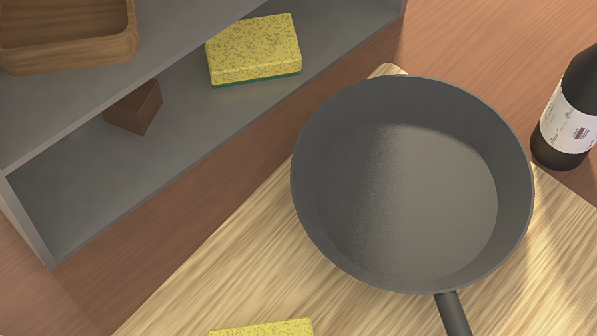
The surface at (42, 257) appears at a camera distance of 838 mm.
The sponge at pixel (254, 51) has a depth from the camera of 943 mm.
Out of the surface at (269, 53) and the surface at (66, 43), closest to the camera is the surface at (66, 43).
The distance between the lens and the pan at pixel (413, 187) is 913 mm.
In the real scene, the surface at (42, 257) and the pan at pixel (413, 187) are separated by 371 mm, point to point.
